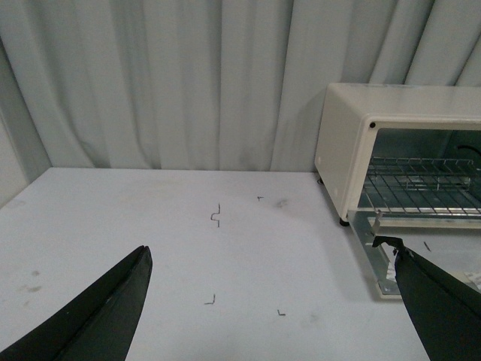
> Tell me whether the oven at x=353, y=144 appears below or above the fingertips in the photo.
above
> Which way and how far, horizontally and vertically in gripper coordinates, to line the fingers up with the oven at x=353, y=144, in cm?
15.5 cm to the right; 9.5 cm down
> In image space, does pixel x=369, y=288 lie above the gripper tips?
no
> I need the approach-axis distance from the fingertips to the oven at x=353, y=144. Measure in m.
0.324 m
